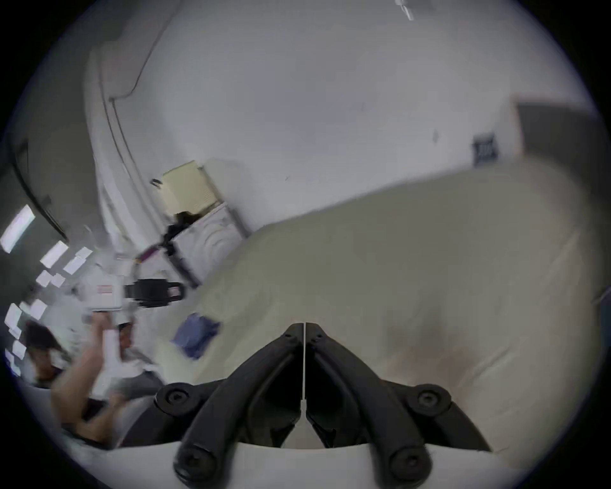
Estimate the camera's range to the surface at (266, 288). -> Depth: 64 centimeters.
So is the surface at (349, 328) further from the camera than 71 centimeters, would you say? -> nope
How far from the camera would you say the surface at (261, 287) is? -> Around 66 centimeters.
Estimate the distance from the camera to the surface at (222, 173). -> About 138 centimeters.
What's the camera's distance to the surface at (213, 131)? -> The camera is 117 centimeters from the surface at (213, 131).
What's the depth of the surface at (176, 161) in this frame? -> It's roughly 149 centimeters from the lens.
